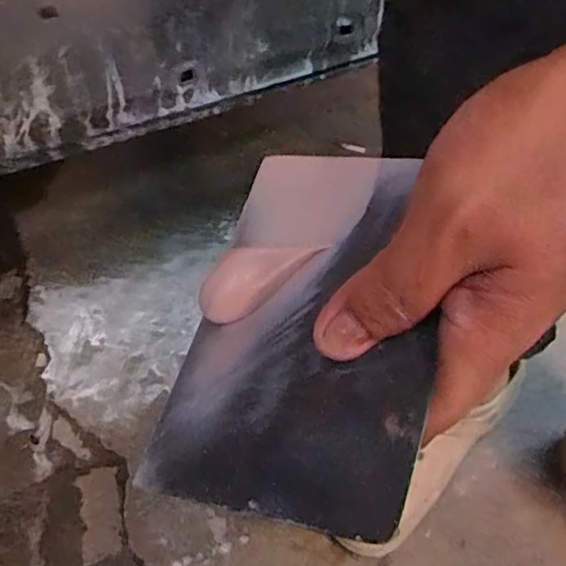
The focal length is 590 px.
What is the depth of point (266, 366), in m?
0.20
